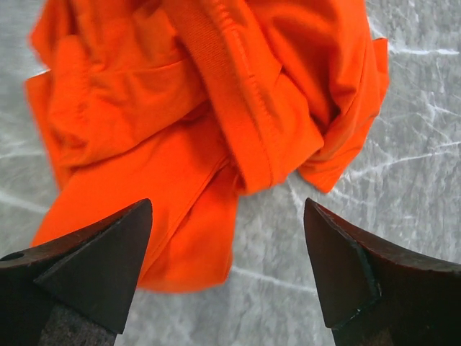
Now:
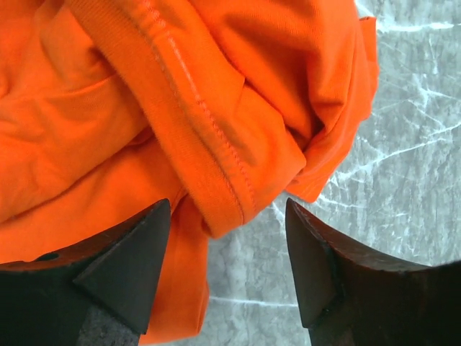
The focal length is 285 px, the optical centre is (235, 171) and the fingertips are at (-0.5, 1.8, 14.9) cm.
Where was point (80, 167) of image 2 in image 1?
[147, 130]
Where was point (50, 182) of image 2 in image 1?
[123, 139]
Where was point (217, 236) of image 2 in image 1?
[250, 191]
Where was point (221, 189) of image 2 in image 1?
[257, 150]
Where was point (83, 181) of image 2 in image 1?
[146, 142]
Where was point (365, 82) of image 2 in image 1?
[374, 82]
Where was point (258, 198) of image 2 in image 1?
[284, 162]
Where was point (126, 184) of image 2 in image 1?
[175, 152]
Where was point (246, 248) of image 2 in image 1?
[266, 227]
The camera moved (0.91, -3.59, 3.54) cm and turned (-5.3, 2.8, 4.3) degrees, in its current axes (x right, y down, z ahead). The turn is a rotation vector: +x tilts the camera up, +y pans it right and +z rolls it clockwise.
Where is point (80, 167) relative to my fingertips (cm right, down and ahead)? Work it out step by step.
Same point in image 1: (147, 130)
Lens distortion: small
With the camera's turn undone = (147, 130) rotated by (5.3, -2.8, -4.3) degrees = (126, 109)
Parallax in y = 109 - 167 = -58 px
Pixels from centre = 109 - 171 = -62 px
Depth = (focal length * move down - pixels from centre * move ahead) / parallax = (285 * (-3.59) - (-62) * 3.54) / (-58) = (-1023.15 - (-219.48)) / (-58) = -803.67 / (-58) = 13.9 cm
Right of the camera = (x - centre x) * depth / focal length = (80 - 235) * 13.9 / 285 = -7.6 cm
Down from the camera = (y - centre y) * depth / focal length = (167 - 171) * 13.9 / 285 = -0.2 cm
From the fingertips = (right, down, depth) - fingertips = (-7.6, -0.2, 13.9) - (-0.5, 1.8, 14.9) = (-7.1, -2.0, -1.0) cm
Between the fingers? no
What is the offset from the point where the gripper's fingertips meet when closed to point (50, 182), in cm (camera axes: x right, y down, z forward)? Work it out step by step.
Same point in image 1: (123, 139)
Lens distortion: small
With the camera's turn undone = (123, 139) rotated by (5.3, -2.8, -4.3) degrees = (102, 120)
Parallax in y = 120 - 182 = -62 px
Pixels from centre = 120 - 171 = -51 px
Depth = (focal length * move down - pixels from centre * move ahead) / parallax = (285 * (-3.59) - (-51) * 3.54) / (-62) = (-1023.15 - (-180.54)) / (-62) = -842.61 / (-62) = 13.6 cm
Right of the camera = (x - centre x) * depth / focal length = (50 - 235) * 13.6 / 285 = -8.8 cm
Down from the camera = (y - centre y) * depth / focal length = (182 - 171) * 13.6 / 285 = 0.5 cm
From the fingertips = (right, down, depth) - fingertips = (-8.8, 0.5, 13.6) - (-0.5, 1.8, 14.9) = (-8.3, -1.3, -1.3) cm
Between the fingers? no
